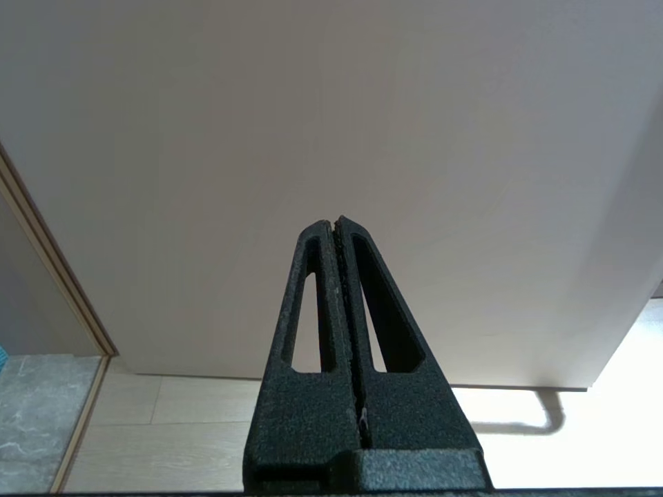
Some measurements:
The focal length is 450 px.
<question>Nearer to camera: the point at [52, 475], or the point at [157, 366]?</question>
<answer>the point at [52, 475]</answer>
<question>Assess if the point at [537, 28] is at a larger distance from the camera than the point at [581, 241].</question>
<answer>no</answer>
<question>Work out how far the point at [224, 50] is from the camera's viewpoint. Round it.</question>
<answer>51 cm</answer>
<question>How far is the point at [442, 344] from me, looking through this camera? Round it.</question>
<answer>83 cm</answer>
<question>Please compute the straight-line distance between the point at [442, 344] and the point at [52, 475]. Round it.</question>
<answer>75 cm</answer>
